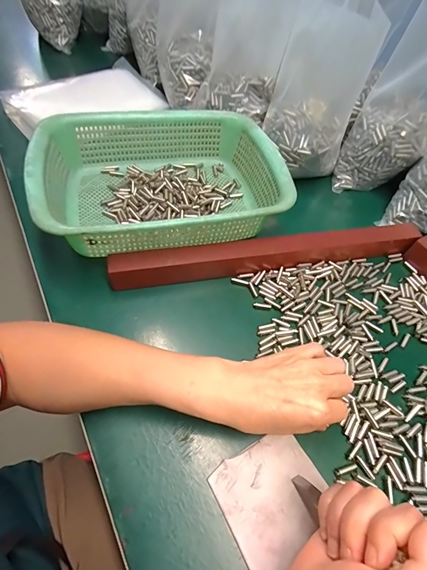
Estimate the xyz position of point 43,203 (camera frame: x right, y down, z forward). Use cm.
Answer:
(-17.5, -8.4, 31.0)

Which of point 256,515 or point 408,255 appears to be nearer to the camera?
point 256,515

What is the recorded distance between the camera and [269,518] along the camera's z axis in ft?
0.798

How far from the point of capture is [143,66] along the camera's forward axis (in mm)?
591

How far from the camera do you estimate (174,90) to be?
53.5 cm

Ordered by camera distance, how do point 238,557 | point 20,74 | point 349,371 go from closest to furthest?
point 238,557
point 349,371
point 20,74

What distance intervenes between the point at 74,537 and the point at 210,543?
199 millimetres

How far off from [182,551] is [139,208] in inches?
14.27

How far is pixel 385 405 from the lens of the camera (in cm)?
30.0

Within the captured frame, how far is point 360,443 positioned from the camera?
0.919 ft

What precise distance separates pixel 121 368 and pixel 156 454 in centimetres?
8.5

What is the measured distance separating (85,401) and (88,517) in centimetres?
20.8

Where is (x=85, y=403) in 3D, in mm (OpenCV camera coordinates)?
(-108, 100, 253)

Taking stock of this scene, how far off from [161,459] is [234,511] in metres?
0.072

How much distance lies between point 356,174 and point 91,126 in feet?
1.311

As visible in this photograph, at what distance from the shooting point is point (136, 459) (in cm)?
25.8

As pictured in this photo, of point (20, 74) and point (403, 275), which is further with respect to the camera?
point (20, 74)

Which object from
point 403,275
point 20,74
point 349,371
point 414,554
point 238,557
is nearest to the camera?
point 414,554

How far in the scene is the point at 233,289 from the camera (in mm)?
365

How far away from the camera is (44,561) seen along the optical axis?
0.962 feet

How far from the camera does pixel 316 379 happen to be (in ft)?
0.797

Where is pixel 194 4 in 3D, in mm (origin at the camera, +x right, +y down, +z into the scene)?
(-31, -449, 482)
